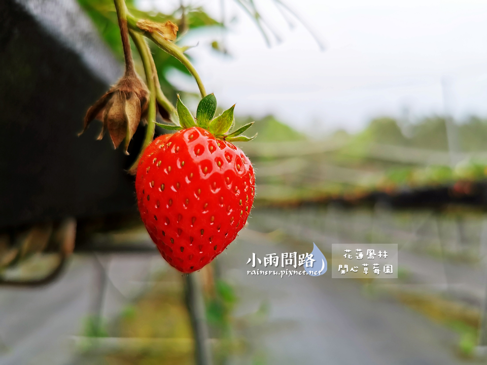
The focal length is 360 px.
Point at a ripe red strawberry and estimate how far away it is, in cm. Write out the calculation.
Pixel: (195, 191)
Edge pixels: (185, 271), (207, 96)
Apparent size = sqrt((207 - 185)**2 + (271 - 96)**2) = 176 px
Real size ~ 4.9 cm
Depth = focal length * real size / apparent size = 360 * 4.9 / 176 = 10.0 cm
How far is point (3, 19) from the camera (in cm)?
9.5
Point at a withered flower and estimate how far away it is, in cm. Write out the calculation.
Pixel: (121, 101)
Edge pixels: (115, 147), (125, 20)
Apparent size = sqrt((125 - 115)**2 + (147 - 20)**2) = 127 px
Real size ~ 2.9 cm
Depth = focal length * real size / apparent size = 360 * 2.9 / 127 = 8.2 cm
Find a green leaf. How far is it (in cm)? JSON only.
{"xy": [184, 115], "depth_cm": 10.1}
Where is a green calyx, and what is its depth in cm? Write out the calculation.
Pixel: (209, 121)
Edge pixels: (155, 123), (256, 134)
Apparent size = sqrt((256 - 155)**2 + (134 - 123)**2) = 102 px
Real size ~ 2.8 cm
Depth = focal length * real size / apparent size = 360 * 2.8 / 102 = 9.9 cm
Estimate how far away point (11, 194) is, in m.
0.119
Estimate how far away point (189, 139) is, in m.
0.102
